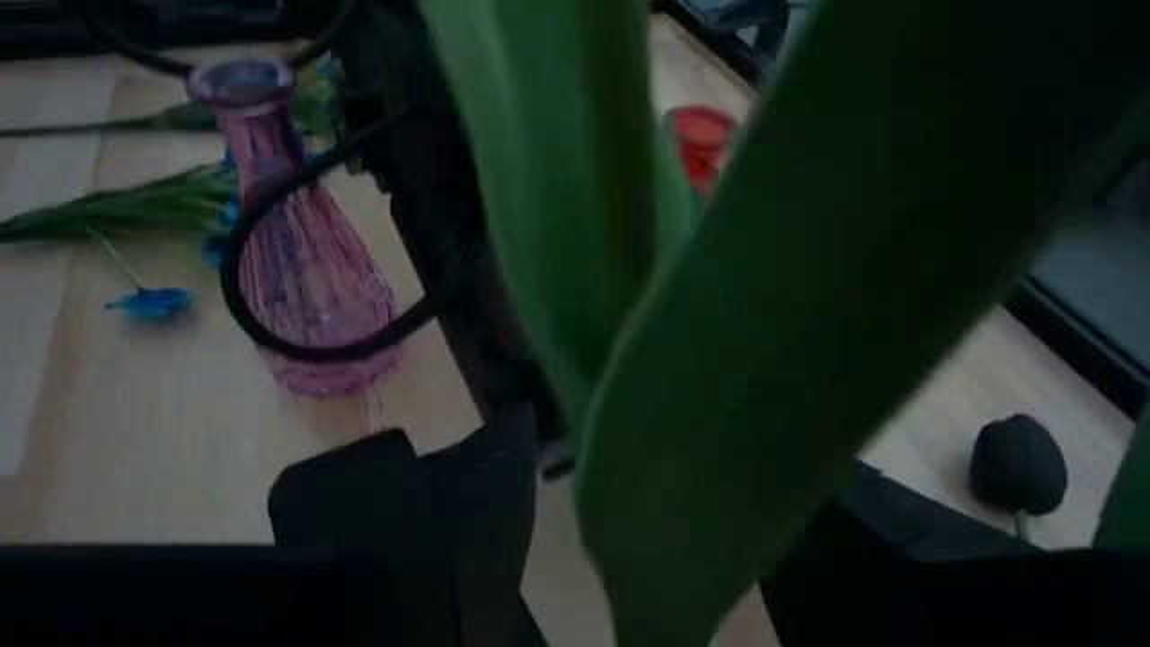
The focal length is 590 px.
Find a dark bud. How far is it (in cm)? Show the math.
Pixel: (1019, 466)
Edge pixels: (985, 504), (1051, 435)
Apparent size = sqrt((1051 - 985)**2 + (504 - 435)**2) = 95 px
Physical size ~ 4.2 cm
Depth = focal length * physical size / apparent size = 590 * 4.2 / 95 = 26.1 cm
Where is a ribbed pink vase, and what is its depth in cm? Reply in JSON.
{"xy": [308, 270], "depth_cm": 24.4}
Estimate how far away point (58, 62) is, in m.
0.465
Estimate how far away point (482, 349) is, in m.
0.178
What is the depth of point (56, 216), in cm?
32.5
